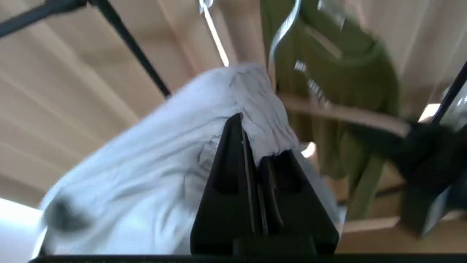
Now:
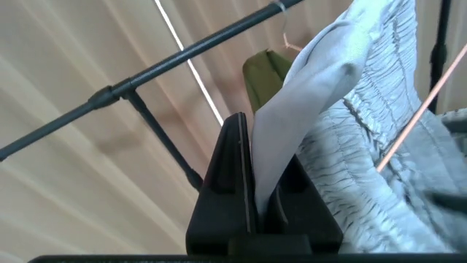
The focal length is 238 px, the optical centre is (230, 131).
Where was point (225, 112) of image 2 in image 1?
[226, 37]
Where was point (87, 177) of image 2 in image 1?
[75, 87]
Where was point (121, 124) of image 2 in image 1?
[107, 34]
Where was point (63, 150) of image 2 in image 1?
[44, 55]
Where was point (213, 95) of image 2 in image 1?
[214, 17]
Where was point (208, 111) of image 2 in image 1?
[207, 34]
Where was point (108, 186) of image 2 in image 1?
[97, 100]
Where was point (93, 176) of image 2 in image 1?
[80, 87]
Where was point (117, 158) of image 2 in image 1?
[104, 72]
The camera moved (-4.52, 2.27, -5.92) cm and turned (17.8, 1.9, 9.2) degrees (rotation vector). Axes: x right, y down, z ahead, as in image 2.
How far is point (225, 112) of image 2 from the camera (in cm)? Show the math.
Match in image 1: (226, 37)
Lens distortion: small
Corrected for the turn = (226, 37) rotated by (-17.8, -1.9, -9.2) degrees = (210, 117)
Disparity in x = 210 − 225 = -15 px
Pixels from centre = 210 − 230 = -20 px
Depth = (focal length × move right − pixels from centre × move ahead) / disparity = (238 × (-4.52) − (-20) × (-5.92)) / (-15) = (-1075.76 − 118.4) / (-15) = -1194.16 / (-15) = 79.6 cm
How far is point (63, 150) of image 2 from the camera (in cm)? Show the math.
Match in image 1: (44, 55)
Lens distortion: small
Corrected for the turn = (44, 55) rotated by (-17.8, -1.9, -9.2) degrees = (33, 161)
Disparity in x = 33 − 63 = -30 px
Pixels from centre = 33 − 230 = -197 px
Depth = (focal length × move right − pixels from centre × move ahead) / disparity = (238 × (-4.52) − (-197) × (-5.92)) / (-30) = (-1075.76 − 1166.24) / (-30) = -2242 / (-30) = 74.7 cm
